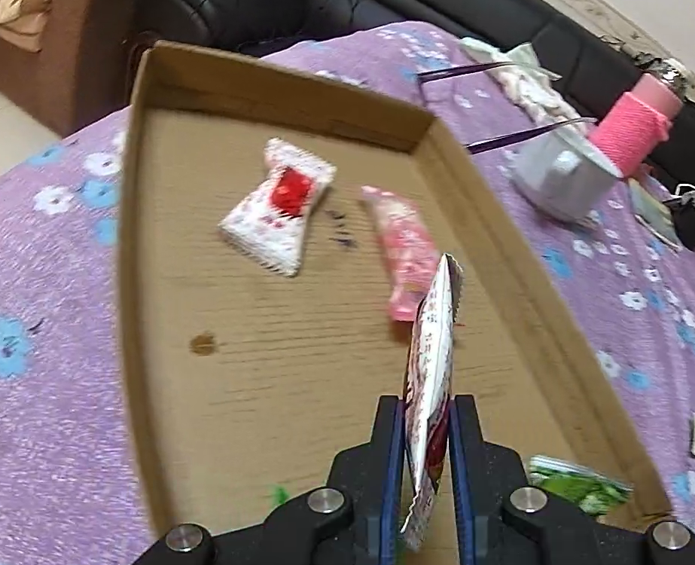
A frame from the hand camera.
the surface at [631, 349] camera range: 29.6 cm
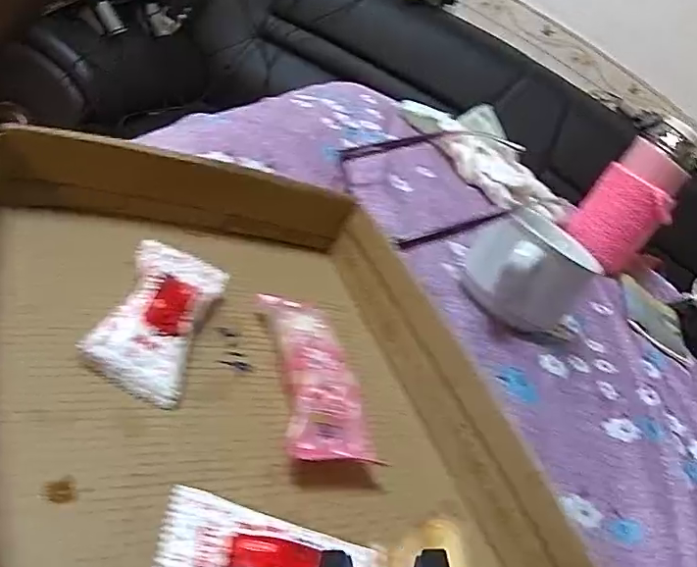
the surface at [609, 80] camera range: 156.8 cm
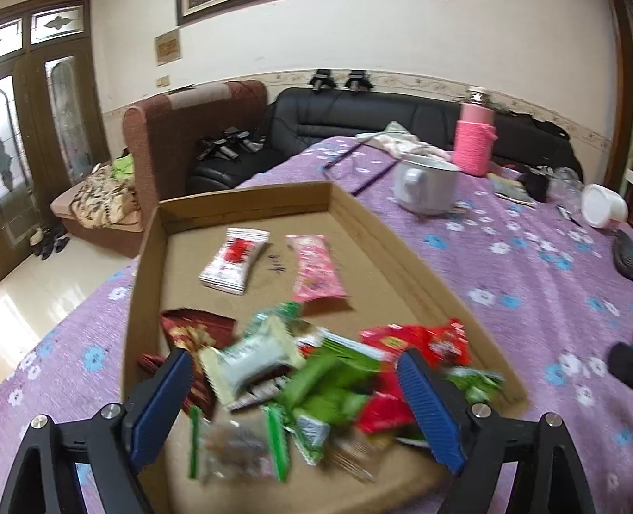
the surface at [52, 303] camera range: 122.2 cm
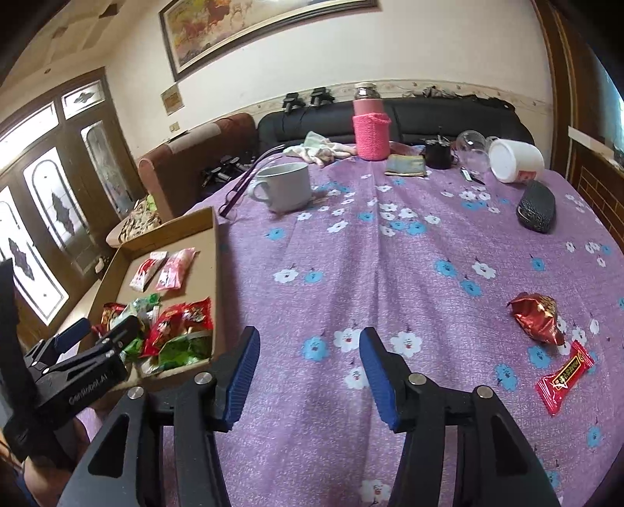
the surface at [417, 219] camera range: 28.3 cm
